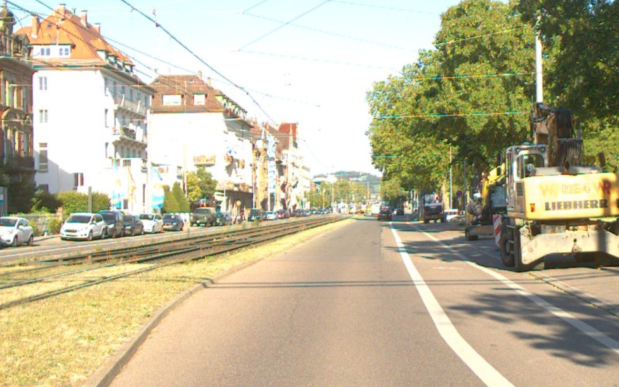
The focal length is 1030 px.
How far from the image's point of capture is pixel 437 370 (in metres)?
10.3

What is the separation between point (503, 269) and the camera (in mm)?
28134

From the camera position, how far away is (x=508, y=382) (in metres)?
9.51

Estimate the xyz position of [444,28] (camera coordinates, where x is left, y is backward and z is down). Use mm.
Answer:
(-8145, -61421, -9452)

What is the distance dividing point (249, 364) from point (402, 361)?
1.62 meters

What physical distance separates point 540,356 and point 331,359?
2.38 meters

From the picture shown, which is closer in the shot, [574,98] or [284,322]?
[284,322]

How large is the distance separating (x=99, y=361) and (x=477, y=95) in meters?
48.7

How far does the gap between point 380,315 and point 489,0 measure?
46.8 m

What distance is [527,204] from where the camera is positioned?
25.3 meters

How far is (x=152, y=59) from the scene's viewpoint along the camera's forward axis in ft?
103

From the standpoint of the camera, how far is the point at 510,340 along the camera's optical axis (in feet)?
41.6

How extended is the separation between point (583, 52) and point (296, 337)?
20.4 metres

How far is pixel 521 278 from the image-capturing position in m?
24.1

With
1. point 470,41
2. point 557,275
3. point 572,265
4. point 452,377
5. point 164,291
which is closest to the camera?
point 452,377

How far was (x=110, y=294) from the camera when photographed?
17.9 m

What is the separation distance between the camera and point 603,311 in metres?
16.8

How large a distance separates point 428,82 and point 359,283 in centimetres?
5043

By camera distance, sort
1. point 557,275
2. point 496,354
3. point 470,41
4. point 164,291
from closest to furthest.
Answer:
point 496,354, point 164,291, point 557,275, point 470,41

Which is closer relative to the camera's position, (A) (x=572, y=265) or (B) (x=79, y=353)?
(B) (x=79, y=353)

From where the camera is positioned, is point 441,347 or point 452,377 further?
point 441,347

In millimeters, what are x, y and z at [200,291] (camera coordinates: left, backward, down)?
(2124, -20324, 1846)

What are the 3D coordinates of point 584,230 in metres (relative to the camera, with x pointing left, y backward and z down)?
(-6.99, -25.67, 0.89)
